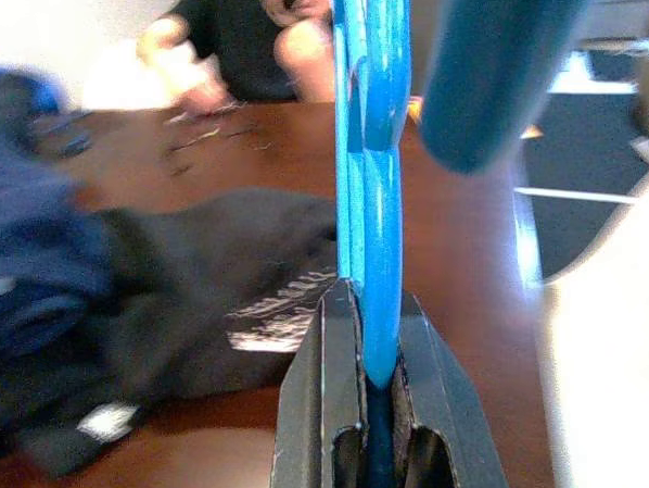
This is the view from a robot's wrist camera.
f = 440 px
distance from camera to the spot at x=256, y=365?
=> 24.2 cm from the camera.
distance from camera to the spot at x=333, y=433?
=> 6.5 cm from the camera.
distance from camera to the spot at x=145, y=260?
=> 29.4 cm from the camera.
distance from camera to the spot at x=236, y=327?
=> 23.6 cm from the camera.
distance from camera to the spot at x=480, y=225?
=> 38.0 cm from the camera.
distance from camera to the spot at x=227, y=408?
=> 26.0 cm from the camera.
